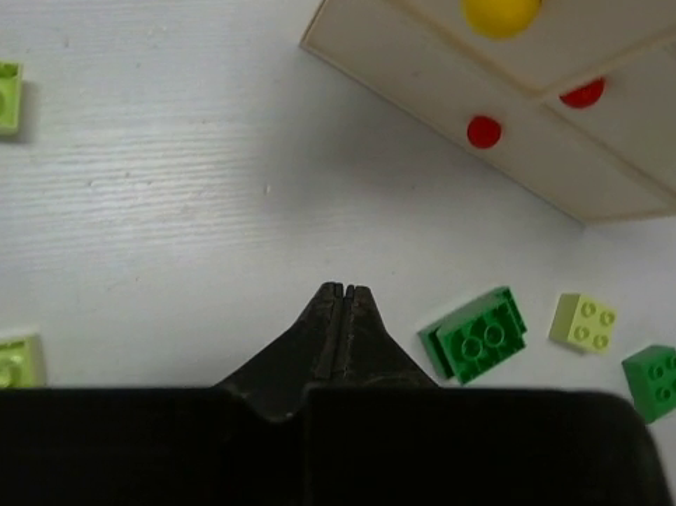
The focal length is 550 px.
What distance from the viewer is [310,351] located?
0.097 m

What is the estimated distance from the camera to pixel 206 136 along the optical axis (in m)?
0.304

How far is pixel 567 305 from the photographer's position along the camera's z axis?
1.158 feet

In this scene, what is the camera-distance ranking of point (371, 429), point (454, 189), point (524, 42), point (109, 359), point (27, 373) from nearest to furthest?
point (371, 429)
point (524, 42)
point (27, 373)
point (109, 359)
point (454, 189)

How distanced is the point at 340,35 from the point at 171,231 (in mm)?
138

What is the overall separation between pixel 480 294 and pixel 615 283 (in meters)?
0.108

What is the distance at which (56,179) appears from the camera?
28.3 centimetres

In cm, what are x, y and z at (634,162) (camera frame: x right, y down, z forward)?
(15.3, -4.6, 27.2)

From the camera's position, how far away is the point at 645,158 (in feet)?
0.864

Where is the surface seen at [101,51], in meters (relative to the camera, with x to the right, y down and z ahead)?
(-0.124, -0.106, 0.290)

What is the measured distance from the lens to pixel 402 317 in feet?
1.086

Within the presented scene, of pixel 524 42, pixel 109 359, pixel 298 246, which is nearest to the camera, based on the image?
pixel 524 42

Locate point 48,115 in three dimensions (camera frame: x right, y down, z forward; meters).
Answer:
(-0.147, -0.070, 0.283)

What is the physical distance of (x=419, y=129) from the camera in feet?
1.113

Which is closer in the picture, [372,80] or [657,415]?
[372,80]

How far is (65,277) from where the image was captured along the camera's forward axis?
0.926 ft

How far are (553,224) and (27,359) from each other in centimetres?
31.4

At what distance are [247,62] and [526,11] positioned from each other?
0.215 metres

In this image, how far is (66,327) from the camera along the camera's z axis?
28.2cm

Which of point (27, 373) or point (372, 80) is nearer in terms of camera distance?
point (27, 373)

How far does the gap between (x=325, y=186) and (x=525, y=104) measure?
0.119m

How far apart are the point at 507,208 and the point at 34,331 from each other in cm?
28.0

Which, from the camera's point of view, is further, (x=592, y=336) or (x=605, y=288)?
(x=605, y=288)
